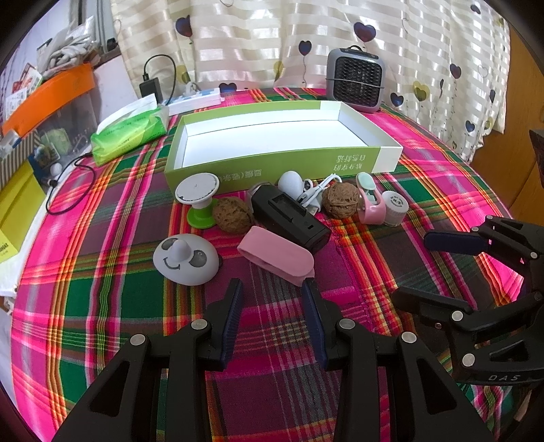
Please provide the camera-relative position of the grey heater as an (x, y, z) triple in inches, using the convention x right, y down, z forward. 6.3, -11.2, 12.0
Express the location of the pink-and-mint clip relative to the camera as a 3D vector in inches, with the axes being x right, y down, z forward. 3.1, -0.9, 6.0
